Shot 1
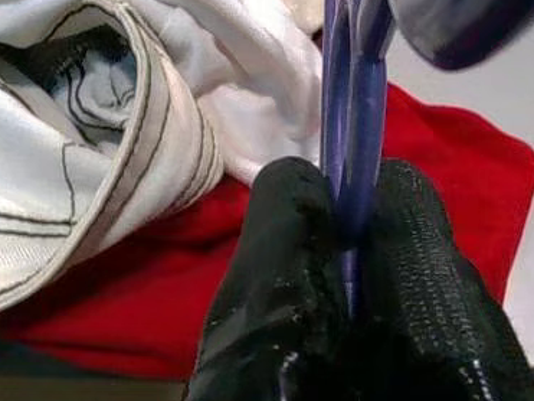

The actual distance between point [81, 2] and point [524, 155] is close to 23.3 centimetres.
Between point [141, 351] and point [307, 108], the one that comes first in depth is point [141, 351].
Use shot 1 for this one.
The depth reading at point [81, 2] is 19.1 centimetres.
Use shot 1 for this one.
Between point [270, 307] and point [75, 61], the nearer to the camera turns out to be point [270, 307].
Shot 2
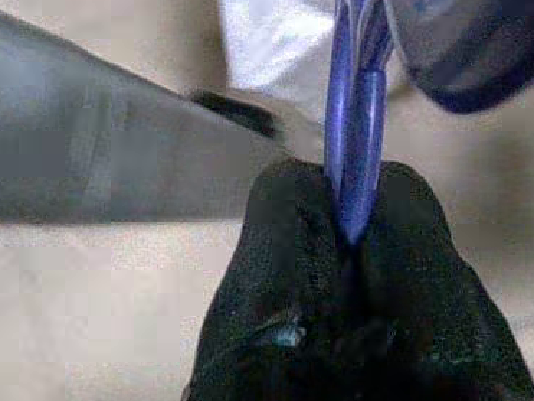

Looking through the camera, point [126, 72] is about 24.7 centimetres away.
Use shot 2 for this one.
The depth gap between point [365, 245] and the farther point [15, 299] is 75.5 centimetres.
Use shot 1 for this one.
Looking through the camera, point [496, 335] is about 6.0 centimetres away.
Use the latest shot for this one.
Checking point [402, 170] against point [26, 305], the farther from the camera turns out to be point [26, 305].
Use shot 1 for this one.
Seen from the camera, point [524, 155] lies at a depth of 30.5 centimetres.
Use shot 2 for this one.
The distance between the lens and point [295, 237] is 7.0 centimetres.
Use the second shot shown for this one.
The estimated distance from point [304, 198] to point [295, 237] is 0.8 centimetres.
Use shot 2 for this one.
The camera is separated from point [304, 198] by 7.6 centimetres.
